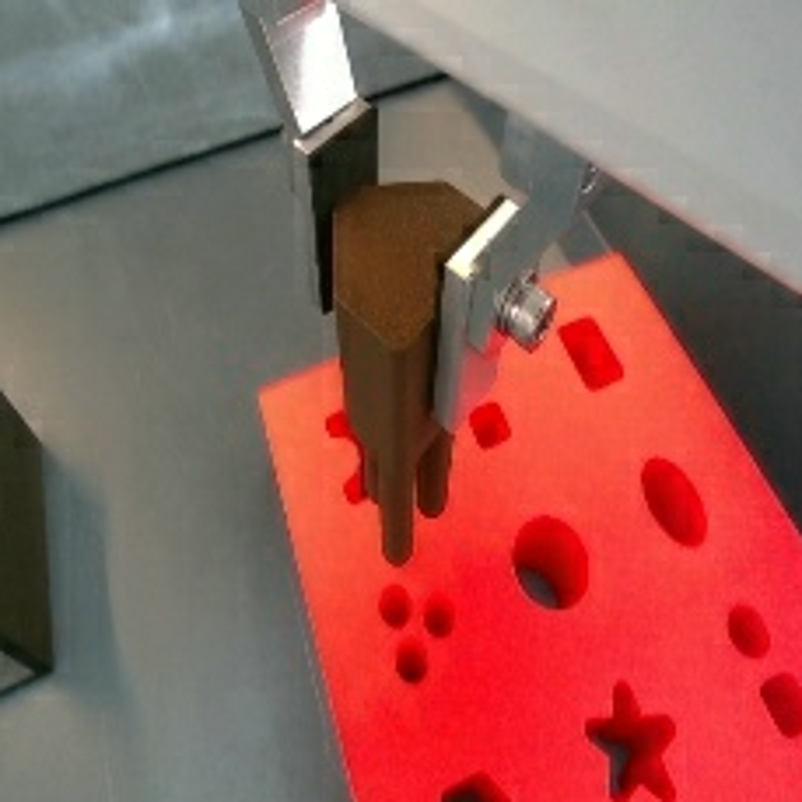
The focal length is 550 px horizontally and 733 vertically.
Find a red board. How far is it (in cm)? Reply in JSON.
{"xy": [684, 632], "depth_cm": 24.1}
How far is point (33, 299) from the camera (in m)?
0.399
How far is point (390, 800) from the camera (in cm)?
21.7
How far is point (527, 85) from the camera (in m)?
0.074
